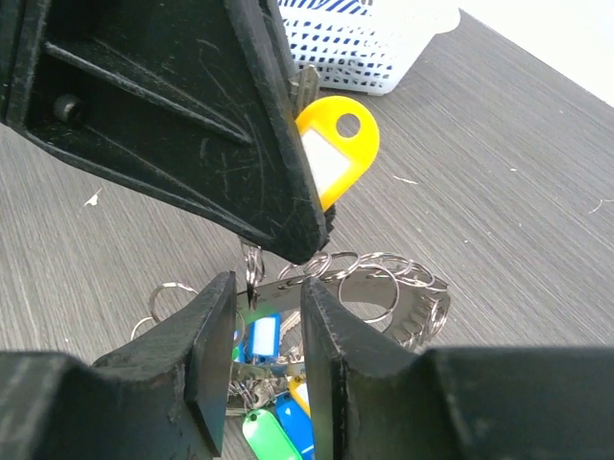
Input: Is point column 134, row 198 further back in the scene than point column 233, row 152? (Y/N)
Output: Y
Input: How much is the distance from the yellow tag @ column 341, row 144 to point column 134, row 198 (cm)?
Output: 29.9 cm
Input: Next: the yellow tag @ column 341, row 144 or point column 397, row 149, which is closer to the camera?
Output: the yellow tag @ column 341, row 144
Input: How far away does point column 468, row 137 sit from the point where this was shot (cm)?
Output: 47.3 cm
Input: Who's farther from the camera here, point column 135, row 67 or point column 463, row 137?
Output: point column 463, row 137
